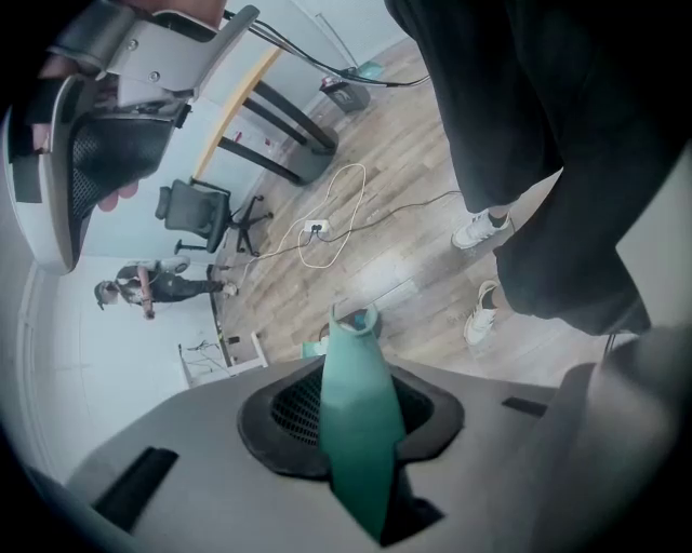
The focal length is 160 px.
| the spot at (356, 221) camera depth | 93.5 centimeters |
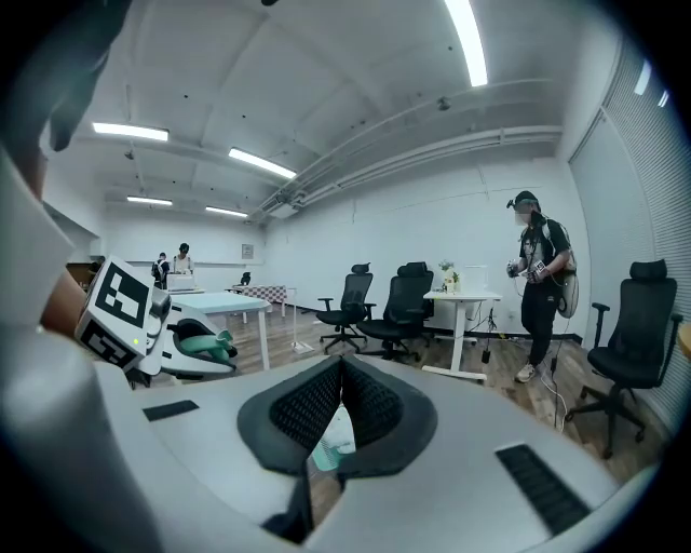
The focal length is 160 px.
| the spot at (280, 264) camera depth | 510.6 centimeters |
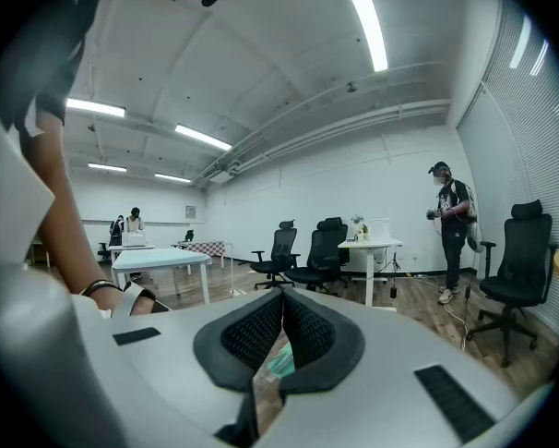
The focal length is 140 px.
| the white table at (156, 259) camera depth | 93.9 centimeters |
